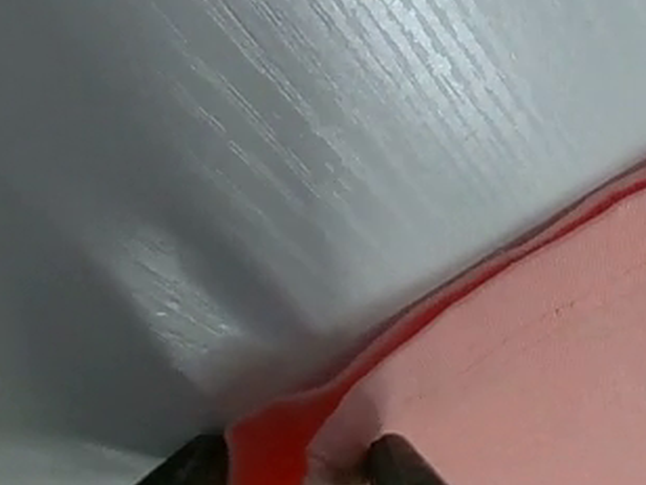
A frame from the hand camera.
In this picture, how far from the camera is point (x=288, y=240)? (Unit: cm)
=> 12.3
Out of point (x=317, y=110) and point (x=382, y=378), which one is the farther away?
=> point (x=382, y=378)
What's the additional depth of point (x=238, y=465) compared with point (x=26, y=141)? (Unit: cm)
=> 3.9
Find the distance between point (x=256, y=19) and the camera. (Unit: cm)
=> 10.2
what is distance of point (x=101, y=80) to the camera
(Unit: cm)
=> 10.0
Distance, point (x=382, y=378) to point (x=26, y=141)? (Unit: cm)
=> 7.2
